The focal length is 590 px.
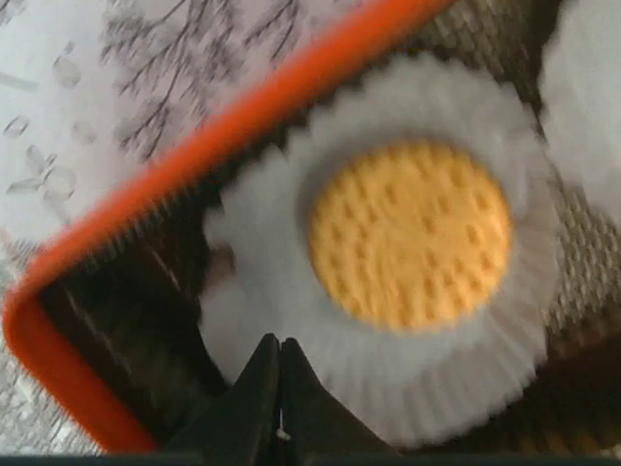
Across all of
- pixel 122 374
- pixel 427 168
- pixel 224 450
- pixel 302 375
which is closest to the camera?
pixel 224 450

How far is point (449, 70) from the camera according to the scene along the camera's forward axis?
139 millimetres

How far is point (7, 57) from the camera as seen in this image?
148mm

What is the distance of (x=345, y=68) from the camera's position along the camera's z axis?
0.459 ft

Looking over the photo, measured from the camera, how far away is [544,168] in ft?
0.48

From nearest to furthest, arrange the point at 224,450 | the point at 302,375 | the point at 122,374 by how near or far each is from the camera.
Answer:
the point at 224,450, the point at 302,375, the point at 122,374

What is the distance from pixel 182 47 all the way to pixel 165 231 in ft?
0.15

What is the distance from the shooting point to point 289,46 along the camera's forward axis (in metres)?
0.14

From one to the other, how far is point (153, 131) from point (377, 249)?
64mm

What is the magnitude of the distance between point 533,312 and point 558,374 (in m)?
0.02

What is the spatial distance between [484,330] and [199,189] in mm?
82

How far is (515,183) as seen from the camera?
0.471 ft

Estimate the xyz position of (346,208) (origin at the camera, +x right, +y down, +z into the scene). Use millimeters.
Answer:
(9, -6, 144)

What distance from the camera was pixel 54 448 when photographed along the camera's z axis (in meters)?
0.19

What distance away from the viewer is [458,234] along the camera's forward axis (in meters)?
0.14

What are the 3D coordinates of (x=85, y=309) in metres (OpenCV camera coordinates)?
(-0.062, 0.021, 0.160)

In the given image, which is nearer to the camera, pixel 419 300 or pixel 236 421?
pixel 236 421

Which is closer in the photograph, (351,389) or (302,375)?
(302,375)

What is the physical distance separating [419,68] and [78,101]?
0.09m

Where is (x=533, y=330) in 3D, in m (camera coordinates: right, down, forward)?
(0.058, 0.026, 0.154)

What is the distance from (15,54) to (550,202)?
13.8 centimetres

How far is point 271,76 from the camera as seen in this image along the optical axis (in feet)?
0.48

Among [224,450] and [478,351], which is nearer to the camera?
[224,450]
